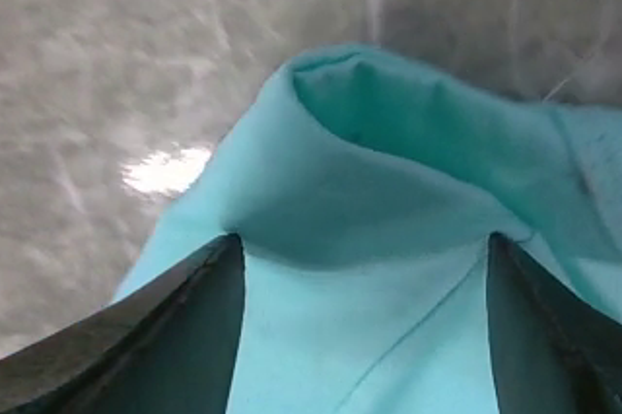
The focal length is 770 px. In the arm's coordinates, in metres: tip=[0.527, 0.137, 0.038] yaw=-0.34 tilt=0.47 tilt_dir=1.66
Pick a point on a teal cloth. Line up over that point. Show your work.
Teal cloth: pixel (366, 179)
Spot straight below the gripper: (368, 239)
Gap right in the image ≈ 0.001 m
Gap up in the image ≈ 0.014 m
Image right, in the arm's axes = (cos(yaw), sin(yaw)) = (cos(-0.34), sin(-0.34)) = (0.943, -0.333)
Image up, in the arm's axes = (-sin(yaw), cos(yaw)) = (0.333, 0.943)
Move = gap right × image right + gap up × image up = 0.001 × (0.943, -0.333) + 0.014 × (0.333, 0.943) = (0.006, 0.013) m
Target = tip + move = (0.527, 0.137) + (0.006, 0.013) = (0.533, 0.150) m
Length of the move = √(0.006² + 0.013²) = 0.014 m
Lined up to begin with (within 0.02 m)? 0.014 < 0.02, so yes
